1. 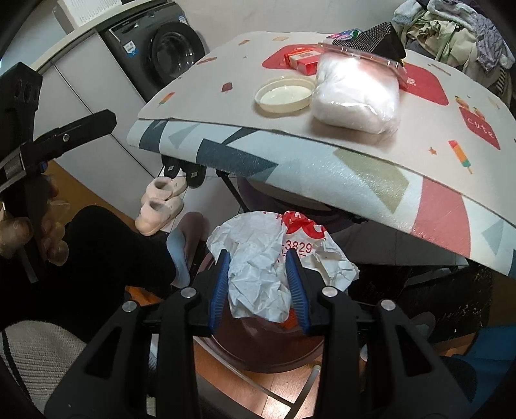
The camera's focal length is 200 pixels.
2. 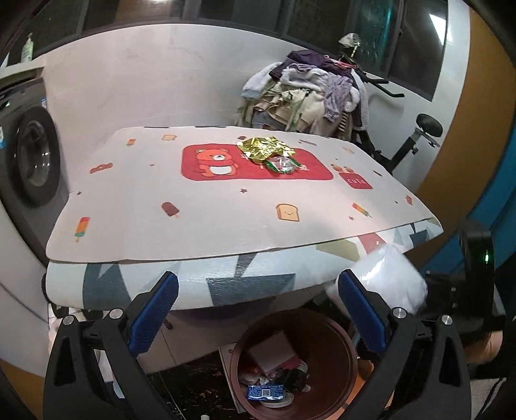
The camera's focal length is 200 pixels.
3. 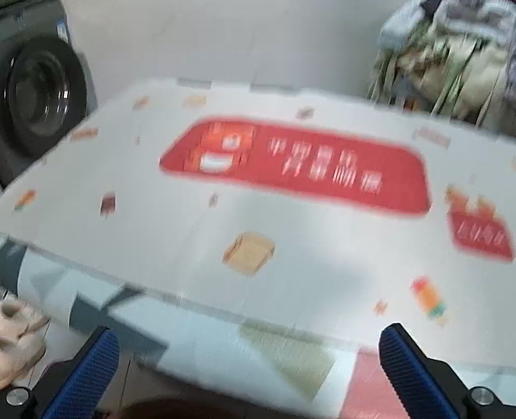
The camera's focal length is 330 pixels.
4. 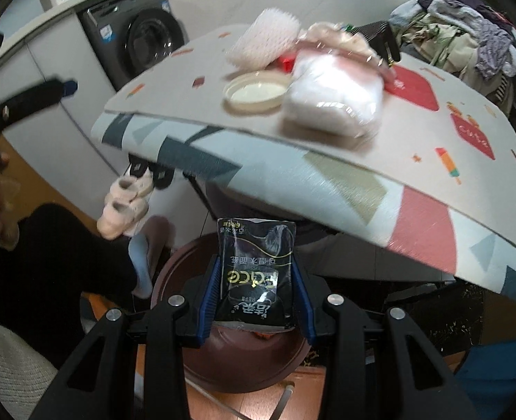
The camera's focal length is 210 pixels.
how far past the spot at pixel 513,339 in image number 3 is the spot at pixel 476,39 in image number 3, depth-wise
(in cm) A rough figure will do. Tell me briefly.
43 cm farther.
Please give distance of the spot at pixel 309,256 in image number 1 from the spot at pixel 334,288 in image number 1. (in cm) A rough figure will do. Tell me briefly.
approx 5 cm
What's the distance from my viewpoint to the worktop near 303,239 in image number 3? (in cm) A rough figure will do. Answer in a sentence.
I'd estimate 34 cm.
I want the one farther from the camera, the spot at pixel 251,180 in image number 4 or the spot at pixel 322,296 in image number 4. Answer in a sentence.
The spot at pixel 251,180 in image number 4 lies farther out.
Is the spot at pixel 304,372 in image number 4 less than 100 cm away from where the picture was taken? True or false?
true
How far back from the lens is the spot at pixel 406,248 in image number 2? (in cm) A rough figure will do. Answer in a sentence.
I'd estimate 35 cm.
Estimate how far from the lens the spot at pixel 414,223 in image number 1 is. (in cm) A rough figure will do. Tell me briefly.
About 14 cm.
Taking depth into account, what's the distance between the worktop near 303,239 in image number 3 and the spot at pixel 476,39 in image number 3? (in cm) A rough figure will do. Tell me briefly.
82 cm or so.
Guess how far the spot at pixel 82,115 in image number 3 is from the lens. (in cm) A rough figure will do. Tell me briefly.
Around 118 cm.
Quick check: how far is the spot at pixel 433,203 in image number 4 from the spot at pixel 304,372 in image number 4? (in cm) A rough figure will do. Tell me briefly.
approx 57 cm
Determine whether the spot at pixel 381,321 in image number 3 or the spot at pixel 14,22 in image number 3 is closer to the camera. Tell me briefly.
The spot at pixel 381,321 in image number 3, it seems.
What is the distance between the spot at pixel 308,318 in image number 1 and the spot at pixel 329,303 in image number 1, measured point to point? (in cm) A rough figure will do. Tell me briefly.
About 1 cm apart.
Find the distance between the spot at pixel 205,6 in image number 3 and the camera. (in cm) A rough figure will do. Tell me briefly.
106 cm from the camera.
